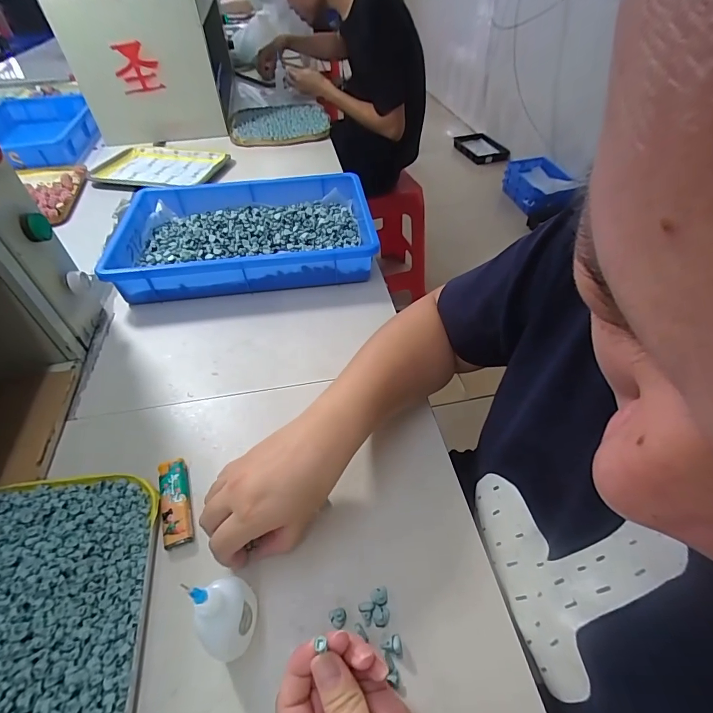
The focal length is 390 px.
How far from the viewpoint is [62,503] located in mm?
328

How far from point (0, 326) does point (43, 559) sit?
25.2 centimetres

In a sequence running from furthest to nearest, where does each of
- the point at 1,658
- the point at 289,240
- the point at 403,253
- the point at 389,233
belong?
the point at 403,253, the point at 389,233, the point at 289,240, the point at 1,658

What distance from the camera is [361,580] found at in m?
0.302

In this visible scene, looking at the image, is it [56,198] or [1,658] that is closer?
[1,658]

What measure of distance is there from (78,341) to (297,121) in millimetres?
836

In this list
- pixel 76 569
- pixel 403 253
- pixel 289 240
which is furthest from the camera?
pixel 403 253

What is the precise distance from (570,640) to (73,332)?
552 millimetres

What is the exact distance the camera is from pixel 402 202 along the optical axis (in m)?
1.429

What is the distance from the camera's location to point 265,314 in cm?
52.2

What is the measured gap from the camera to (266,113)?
105.7 centimetres

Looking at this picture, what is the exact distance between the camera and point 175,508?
1.093 ft

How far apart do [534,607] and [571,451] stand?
0.111m

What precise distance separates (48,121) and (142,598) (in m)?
1.359

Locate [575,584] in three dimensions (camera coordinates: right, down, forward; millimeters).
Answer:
(141, 147, 249)

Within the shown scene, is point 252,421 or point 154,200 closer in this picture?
point 252,421

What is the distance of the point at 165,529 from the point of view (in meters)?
0.322

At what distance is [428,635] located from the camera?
0.282m

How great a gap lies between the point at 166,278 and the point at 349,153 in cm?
133.8

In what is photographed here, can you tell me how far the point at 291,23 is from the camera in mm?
1532

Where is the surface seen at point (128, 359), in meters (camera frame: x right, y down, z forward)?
(-0.278, 0.004, 0.471)

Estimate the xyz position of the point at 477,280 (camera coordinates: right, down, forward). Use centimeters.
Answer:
(11.3, -7.0, 36.0)

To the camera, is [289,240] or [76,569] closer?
[76,569]
